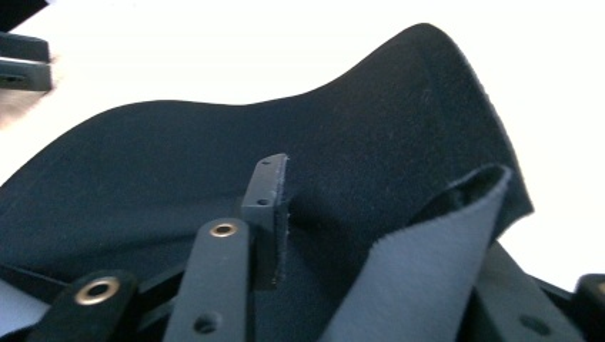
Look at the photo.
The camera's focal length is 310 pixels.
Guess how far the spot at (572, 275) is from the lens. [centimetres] 10 centimetres
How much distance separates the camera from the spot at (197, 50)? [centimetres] 26 centimetres
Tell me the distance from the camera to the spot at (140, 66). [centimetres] 27 centimetres
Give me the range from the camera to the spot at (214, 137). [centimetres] 18 centimetres
